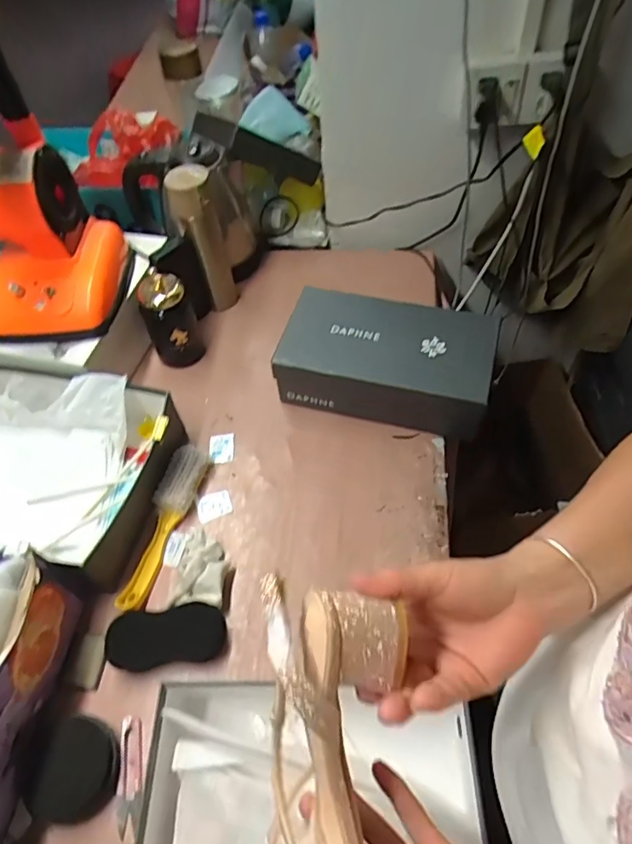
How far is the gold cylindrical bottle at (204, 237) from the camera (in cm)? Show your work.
Edge pixels: (184, 164), (219, 312)
Real span across the line of sight ≈ 24.7 cm
Span in the image = √((219 - 184)² + (312 - 164)²) = 152 px
Focal length ≈ 530 px
Depth = focal length · real span / span in the image = 530 · 24.7 / 152 = 86.1 cm
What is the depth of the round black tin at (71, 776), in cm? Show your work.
Edge pixels: (73, 715), (72, 824)
Real span across the line of sight ≈ 11.0 cm
Span in the image = √((73 - 72)² + (824 - 715)²) = 109 px
Depth = focal length · real span / span in the image = 530 · 11.0 / 109 = 53.5 cm
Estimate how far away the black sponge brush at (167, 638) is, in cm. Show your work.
Edge pixels: (104, 647), (228, 630)
Real span across the line of sight ≈ 14.3 cm
Span in the image = √((228 - 104)² + (647 - 630)²) = 125 px
Depth = focal length · real span / span in the image = 530 · 14.3 / 125 = 60.6 cm
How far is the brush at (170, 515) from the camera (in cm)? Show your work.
Edge pixels: (197, 448), (122, 612)
Real span across the line of sight ≈ 23.4 cm
Span in the image = √((197 - 122)² + (612 - 448)²) = 180 px
Depth = focal length · real span / span in the image = 530 · 23.4 / 180 = 68.9 cm
